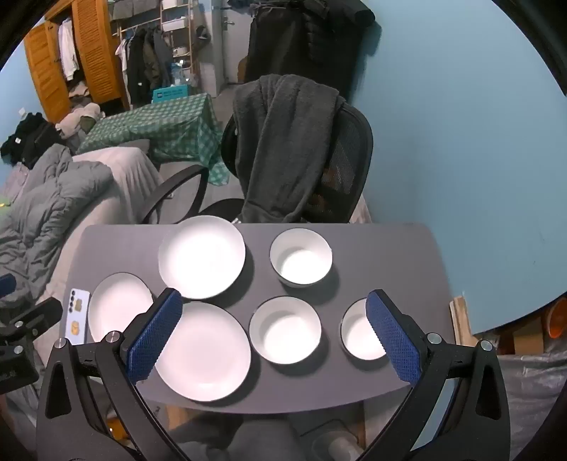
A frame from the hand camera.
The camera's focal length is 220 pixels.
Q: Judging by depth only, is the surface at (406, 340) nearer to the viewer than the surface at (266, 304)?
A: yes
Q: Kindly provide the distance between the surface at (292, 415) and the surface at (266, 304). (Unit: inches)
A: My estimate is 8.1 inches.
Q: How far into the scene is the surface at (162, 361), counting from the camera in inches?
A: 11.4 inches.
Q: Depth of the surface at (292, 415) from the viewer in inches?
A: I'd say 10.4 inches.
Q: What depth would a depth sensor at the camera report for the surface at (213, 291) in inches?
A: I'd say 14.3 inches.
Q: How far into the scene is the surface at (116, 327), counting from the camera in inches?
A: It's 12.0 inches away.
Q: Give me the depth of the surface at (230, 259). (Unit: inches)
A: The surface at (230, 259) sits about 15.5 inches away.
